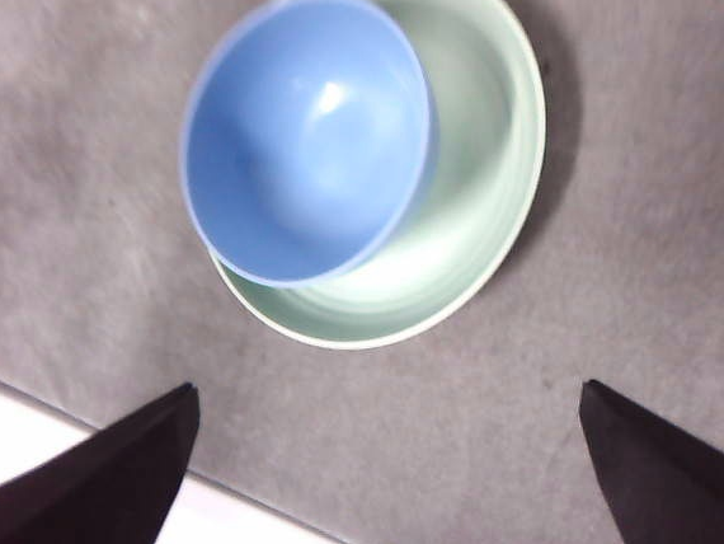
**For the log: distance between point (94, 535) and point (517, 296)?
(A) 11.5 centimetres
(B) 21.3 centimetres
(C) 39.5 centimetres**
(B) 21.3 centimetres

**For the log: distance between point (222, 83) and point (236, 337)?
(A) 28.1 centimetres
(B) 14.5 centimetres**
(B) 14.5 centimetres

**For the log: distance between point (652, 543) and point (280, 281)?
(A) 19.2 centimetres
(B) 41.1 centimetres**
(A) 19.2 centimetres

